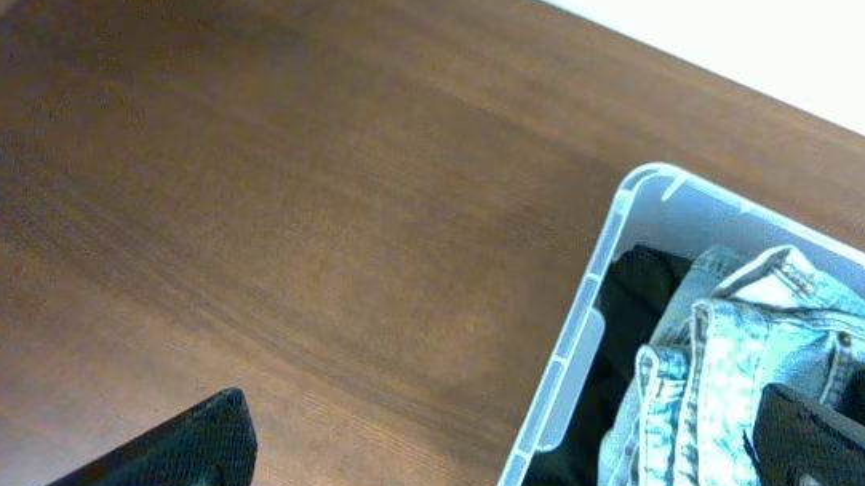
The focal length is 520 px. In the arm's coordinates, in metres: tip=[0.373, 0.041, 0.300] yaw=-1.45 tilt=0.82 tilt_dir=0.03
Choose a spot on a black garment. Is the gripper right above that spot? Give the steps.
Black garment: pixel (643, 277)
Going straight down, the gripper lands at: (464, 424)
Gap right in the image ≈ 0.120 m
Gap up in the image ≈ 0.098 m
Image right, in the arm's axes = (cos(yaw), sin(yaw)) = (cos(-1.45), sin(-1.45)) = (0.121, -0.993)
Image up, in the arm's axes = (-sin(yaw), cos(yaw)) = (0.993, 0.121)
Move = gap right * image right + gap up * image up = 0.120 * (0.121, -0.993) + 0.098 * (0.993, 0.121) = (0.112, -0.107) m
New position = tip + move = (0.373, 0.041) + (0.112, -0.107) = (0.485, -0.066) m
Distance to move = sqrt(0.112^2 + (-0.107)^2) = 0.155 m
Lined up (within 0.02 m)? 0.155 >= 0.02, so no
